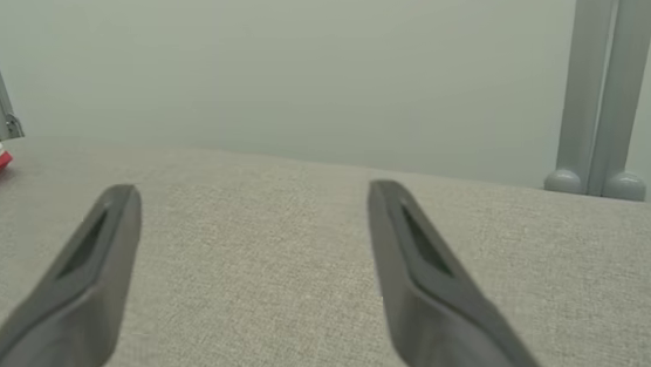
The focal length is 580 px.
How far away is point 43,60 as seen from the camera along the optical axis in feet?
3.225

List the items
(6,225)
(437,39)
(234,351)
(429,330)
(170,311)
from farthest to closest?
1. (437,39)
2. (6,225)
3. (170,311)
4. (234,351)
5. (429,330)

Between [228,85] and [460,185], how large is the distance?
479 mm

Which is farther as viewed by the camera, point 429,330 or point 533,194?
point 533,194

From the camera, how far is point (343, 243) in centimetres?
39.2

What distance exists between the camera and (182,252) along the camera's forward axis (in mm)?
388

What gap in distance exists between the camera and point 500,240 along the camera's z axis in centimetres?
39.2

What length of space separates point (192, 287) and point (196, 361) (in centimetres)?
6.1

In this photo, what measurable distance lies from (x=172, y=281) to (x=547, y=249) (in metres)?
0.234

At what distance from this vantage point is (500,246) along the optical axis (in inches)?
15.23

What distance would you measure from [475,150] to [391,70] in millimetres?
147

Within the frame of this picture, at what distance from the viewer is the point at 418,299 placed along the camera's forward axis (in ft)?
0.285

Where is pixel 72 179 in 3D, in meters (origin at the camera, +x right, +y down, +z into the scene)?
(-0.233, -0.002, 0.508)

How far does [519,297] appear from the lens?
0.339m

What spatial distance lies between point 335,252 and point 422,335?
0.295 metres

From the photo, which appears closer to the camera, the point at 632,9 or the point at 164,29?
the point at 632,9

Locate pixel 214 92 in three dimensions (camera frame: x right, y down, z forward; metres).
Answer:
(-0.169, -0.140, 0.875)

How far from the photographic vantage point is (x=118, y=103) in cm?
96.2

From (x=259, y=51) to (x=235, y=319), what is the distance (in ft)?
1.826

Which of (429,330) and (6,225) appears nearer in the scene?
(429,330)

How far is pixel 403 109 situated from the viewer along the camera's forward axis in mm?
782

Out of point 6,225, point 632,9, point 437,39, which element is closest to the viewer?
point 6,225

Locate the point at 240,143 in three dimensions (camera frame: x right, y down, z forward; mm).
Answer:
(-132, -62, 904)
